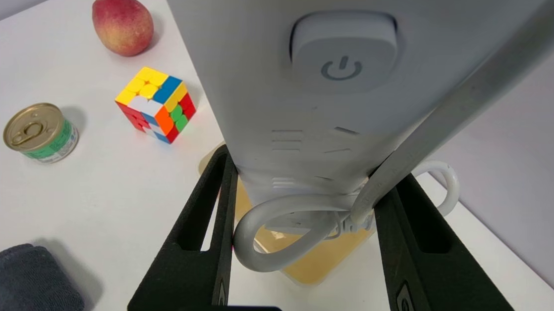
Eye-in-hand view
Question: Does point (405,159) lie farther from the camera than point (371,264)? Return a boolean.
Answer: False

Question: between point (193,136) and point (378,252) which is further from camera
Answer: point (193,136)

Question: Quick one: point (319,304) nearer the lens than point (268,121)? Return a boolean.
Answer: False

